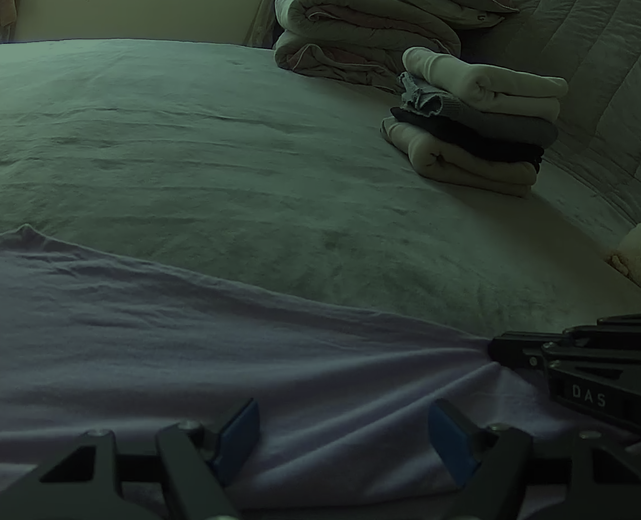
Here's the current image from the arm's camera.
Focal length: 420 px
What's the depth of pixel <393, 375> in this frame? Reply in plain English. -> The camera is separated from pixel <393, 375> by 193 millimeters.
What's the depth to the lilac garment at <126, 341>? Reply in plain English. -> The picture puts the lilac garment at <126, 341> at a depth of 172 millimeters.
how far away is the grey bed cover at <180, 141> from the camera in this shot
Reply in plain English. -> Measured from the camera, the grey bed cover at <180, 141> is 411 millimeters away.
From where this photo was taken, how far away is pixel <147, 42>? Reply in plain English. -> The camera sees pixel <147, 42> at a depth of 1177 millimeters.
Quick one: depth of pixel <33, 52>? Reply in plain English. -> Pixel <33, 52> is at a depth of 889 millimeters.
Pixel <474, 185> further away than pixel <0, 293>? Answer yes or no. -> yes
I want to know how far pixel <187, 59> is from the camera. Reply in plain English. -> The picture puts pixel <187, 59> at a depth of 927 millimeters.
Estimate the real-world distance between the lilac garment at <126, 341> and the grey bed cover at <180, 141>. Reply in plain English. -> The vector from the lilac garment at <126, 341> to the grey bed cover at <180, 141> has a length of 295 millimeters.
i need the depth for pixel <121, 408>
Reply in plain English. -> From where the picture was taken, pixel <121, 408> is about 143 millimeters away.
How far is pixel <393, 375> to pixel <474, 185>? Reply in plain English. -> Between pixel <393, 375> and pixel <474, 185>, the distance is 400 millimeters.
